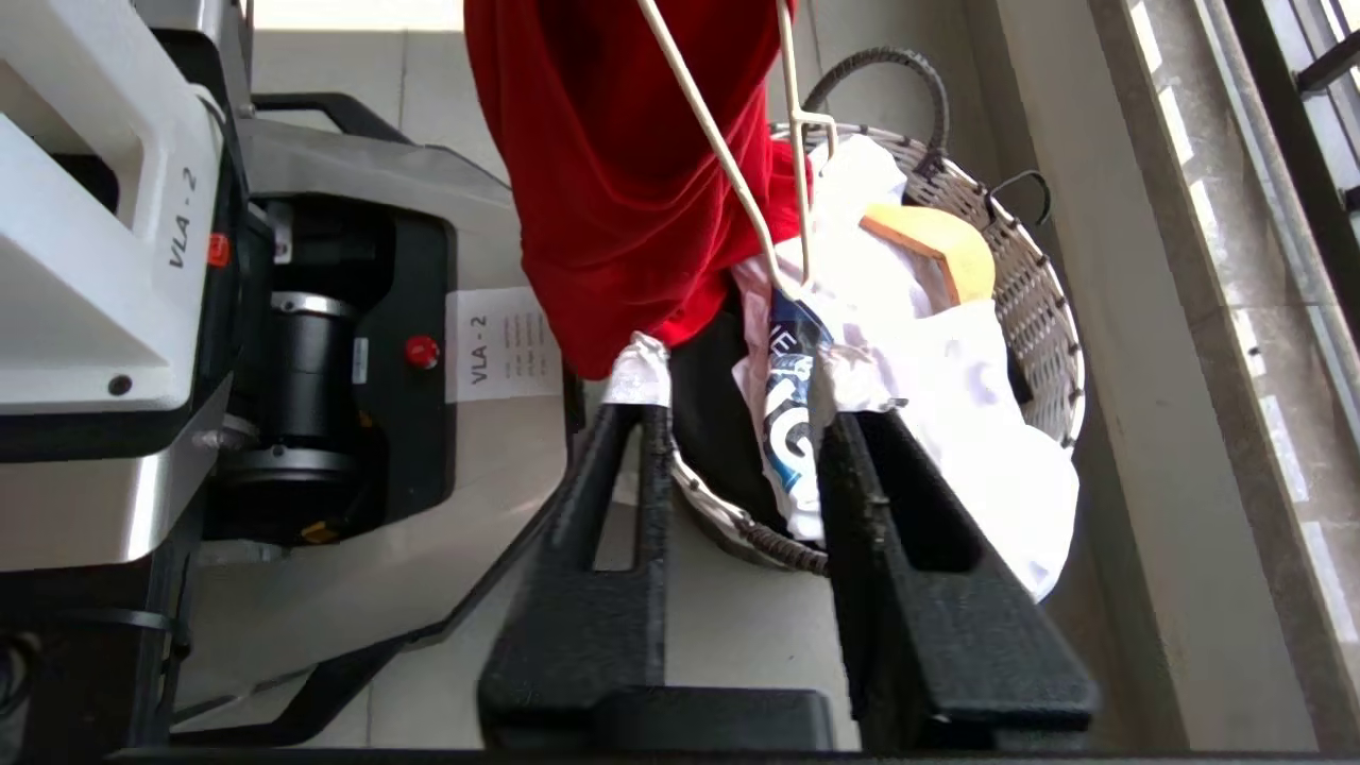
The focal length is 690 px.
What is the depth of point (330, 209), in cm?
64.5
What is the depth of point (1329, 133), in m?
0.643
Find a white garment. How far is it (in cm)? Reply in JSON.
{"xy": [914, 352], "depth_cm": 51.7}
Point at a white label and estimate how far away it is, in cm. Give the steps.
Pixel: (503, 343)
Opposite edges: (497, 289), (504, 398)
Span in pixels = √((504 − 497)² + (398 − 289)²) = 109 px
Physical span ≈ 9.9 cm
Distance from the camera = focal length × physical span / span in pixels = 690 × 9.9 / 109 = 62.7 cm
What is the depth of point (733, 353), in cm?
53.9
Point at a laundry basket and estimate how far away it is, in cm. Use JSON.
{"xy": [1046, 362], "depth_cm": 56.5}
